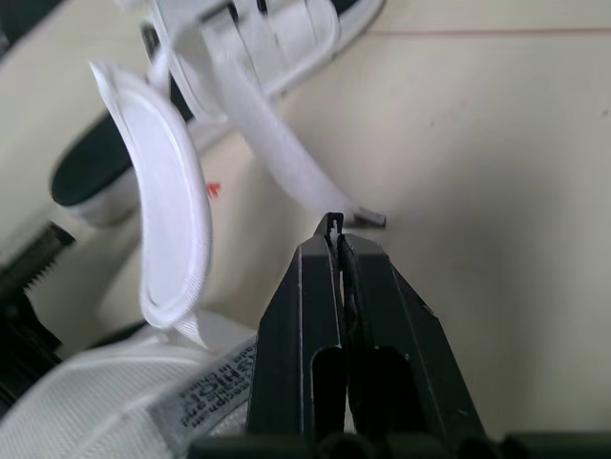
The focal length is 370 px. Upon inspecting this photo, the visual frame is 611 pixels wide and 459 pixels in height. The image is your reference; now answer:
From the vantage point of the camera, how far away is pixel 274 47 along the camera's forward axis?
0.688 feet

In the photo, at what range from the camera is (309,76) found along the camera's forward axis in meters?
0.229

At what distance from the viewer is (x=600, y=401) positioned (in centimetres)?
10.0

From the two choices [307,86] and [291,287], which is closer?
[291,287]

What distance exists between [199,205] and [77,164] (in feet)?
0.645

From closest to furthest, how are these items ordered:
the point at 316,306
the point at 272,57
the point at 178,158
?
the point at 316,306
the point at 178,158
the point at 272,57

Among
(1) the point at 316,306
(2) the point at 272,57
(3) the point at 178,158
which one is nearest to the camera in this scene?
(1) the point at 316,306

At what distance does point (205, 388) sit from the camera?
0.081 m

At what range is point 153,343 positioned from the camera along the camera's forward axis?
12.0cm

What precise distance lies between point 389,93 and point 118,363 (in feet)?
0.562

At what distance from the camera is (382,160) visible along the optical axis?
170 mm

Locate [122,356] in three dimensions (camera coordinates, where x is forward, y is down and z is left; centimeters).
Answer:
(11.9, 4.1, 5.9)

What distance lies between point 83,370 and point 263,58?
0.579ft

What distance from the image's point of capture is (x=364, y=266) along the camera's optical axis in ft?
0.250

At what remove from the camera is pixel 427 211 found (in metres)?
0.147

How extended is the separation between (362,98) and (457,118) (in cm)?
5.5

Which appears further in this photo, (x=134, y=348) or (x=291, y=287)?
(x=134, y=348)

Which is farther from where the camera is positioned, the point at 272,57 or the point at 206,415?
the point at 272,57

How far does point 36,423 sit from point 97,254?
0.135m

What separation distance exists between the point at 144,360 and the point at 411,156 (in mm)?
131

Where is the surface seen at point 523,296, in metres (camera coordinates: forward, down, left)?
(0.116, 0.021, -0.069)

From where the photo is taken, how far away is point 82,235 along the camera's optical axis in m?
0.246

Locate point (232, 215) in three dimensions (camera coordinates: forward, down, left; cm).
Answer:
(19.4, -0.7, 3.8)
